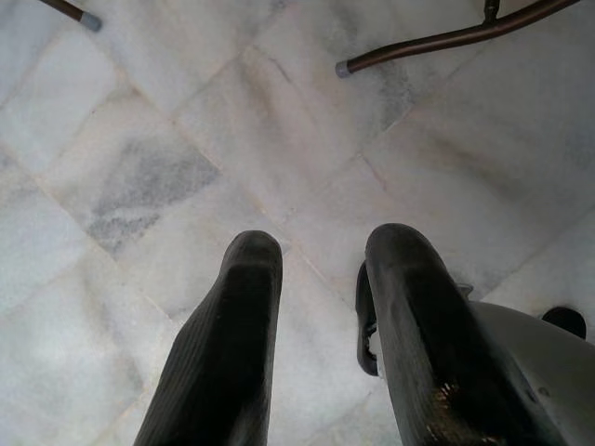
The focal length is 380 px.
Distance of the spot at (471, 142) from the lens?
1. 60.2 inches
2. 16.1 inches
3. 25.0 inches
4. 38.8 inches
3

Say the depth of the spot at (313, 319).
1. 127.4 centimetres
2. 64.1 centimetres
2

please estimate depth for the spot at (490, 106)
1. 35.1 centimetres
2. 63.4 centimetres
2

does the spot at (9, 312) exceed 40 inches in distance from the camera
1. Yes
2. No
2

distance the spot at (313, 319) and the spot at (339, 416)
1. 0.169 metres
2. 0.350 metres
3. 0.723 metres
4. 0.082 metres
1

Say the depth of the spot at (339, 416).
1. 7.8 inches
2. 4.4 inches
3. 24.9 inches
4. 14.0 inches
3

